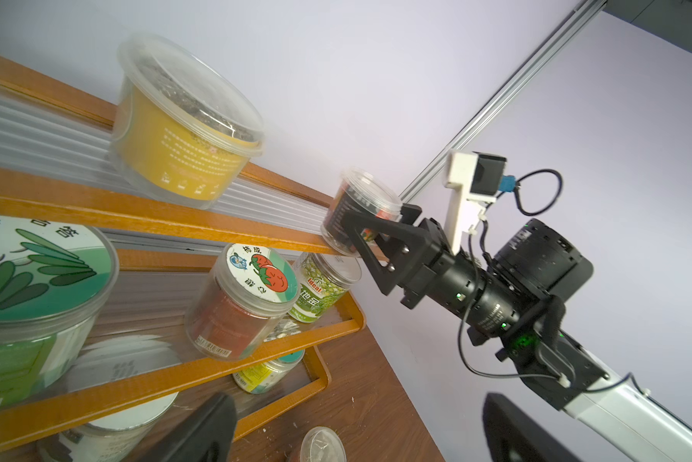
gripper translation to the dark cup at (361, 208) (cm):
right 0.6, up 0.9, forward 16.8
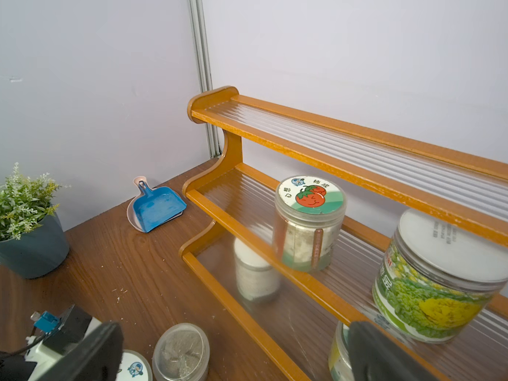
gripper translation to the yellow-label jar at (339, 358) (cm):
right 14.4, down 22.4, forward 13.2
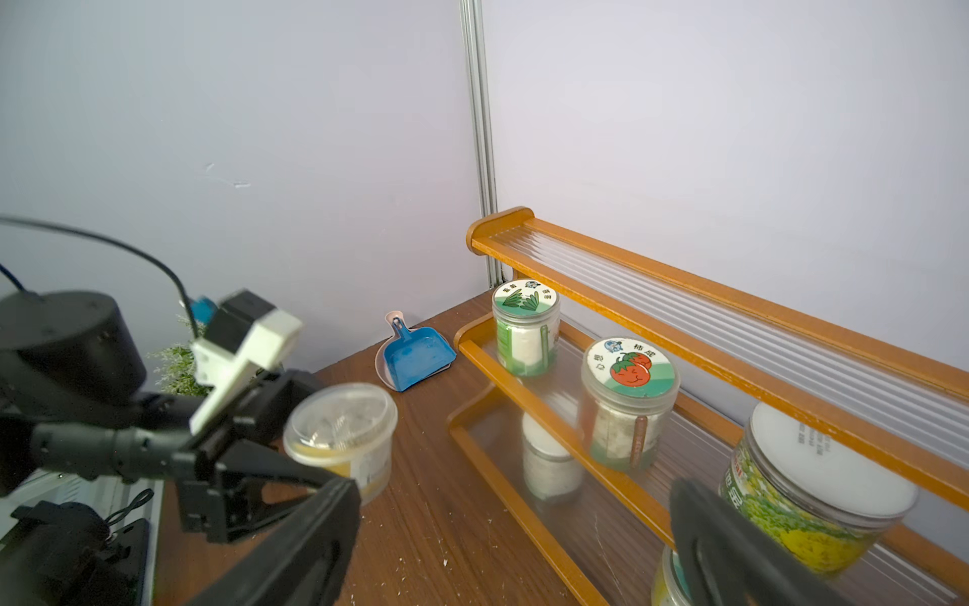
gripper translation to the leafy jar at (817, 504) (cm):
right 18.9, down 10.2, forward 7.0
